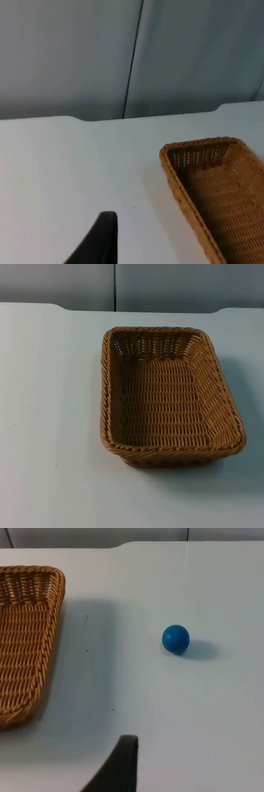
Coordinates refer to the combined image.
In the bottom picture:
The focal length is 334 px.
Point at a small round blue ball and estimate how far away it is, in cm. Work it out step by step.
Location: (175, 638)
Opposite edges: (163, 632), (188, 645)
Size in the image = √((188 − 163)² + (645 − 632)²) = 28 px
True size ≈ 4.4 cm
Distance from the camera = focal length × true size ÷ size in the image = 334 × 4.4 ÷ 28 = 52.5 cm
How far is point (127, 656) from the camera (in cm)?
51.9
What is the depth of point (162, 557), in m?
0.699
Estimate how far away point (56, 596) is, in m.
0.518
